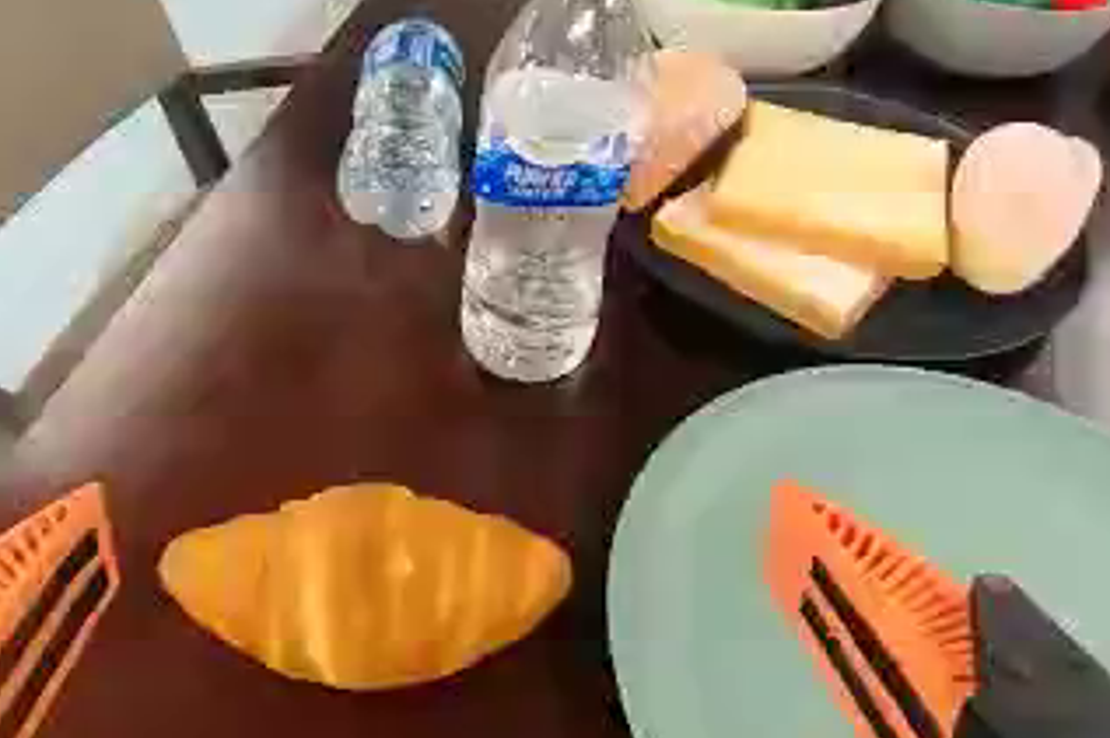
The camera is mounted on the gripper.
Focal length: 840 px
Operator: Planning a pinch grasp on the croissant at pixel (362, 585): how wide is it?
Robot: 2.6 inches
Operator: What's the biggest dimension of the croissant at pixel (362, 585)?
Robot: 5.5 inches
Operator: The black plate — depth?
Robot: 15.9 inches
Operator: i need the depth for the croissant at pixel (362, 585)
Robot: 10.5 inches
